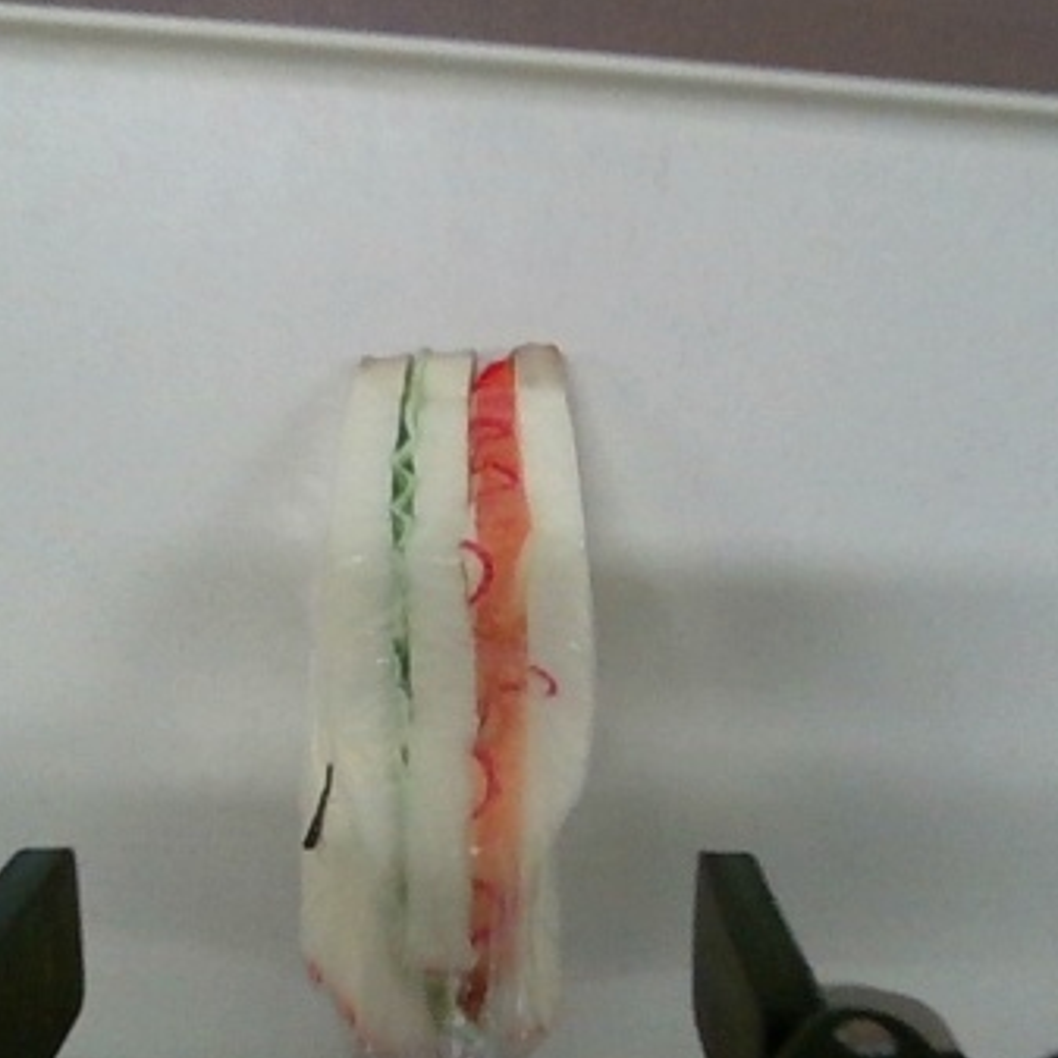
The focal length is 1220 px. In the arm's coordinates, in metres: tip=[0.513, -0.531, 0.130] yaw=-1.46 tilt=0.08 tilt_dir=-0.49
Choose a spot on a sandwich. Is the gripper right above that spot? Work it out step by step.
Sandwich: at (441, 745)
Spot straight below the gripper: (401, 783)
Offset right in the image: about 0.007 m
Offset up in the image: about 0.006 m
Image right, in the arm's axes = (cos(yaw), sin(yaw)) = (cos(-1.46), sin(-1.46)) = (0.111, -0.994)
Image up, in the arm's axes = (-sin(yaw), cos(yaw)) = (0.994, 0.111)
Move = offset right * image right + offset up * image up = 0.007 * (0.111, -0.994) + 0.006 * (0.994, 0.111) = (0.007, -0.006) m
Goal = tip + move = (0.513, -0.531) + (0.007, -0.006) = (0.520, -0.537) m
Length of the move = sqrt(0.007^2 + (-0.006)^2) = 0.009 m
Lined up (within 0.02 m)? 0.009 < 0.02, so yes
